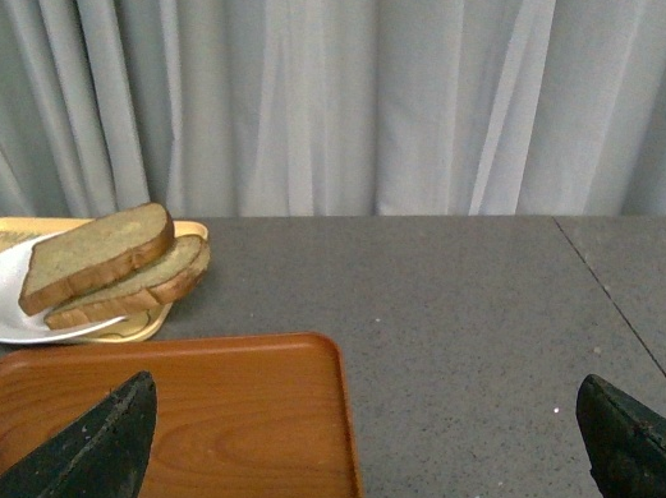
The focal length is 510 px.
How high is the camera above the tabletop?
The camera is at 31.5 cm.
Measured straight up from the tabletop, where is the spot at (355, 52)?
Its height is 20.4 cm.
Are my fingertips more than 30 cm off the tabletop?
No.
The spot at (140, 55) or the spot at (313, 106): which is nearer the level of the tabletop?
It's the spot at (313, 106).
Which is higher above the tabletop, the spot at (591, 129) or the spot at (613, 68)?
The spot at (613, 68) is higher.
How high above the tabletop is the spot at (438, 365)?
Its height is 0.0 cm.
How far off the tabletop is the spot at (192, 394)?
Its height is 0.0 cm.
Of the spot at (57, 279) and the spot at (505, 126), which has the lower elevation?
The spot at (57, 279) is lower.
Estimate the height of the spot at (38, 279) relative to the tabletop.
It's 5.8 cm up.
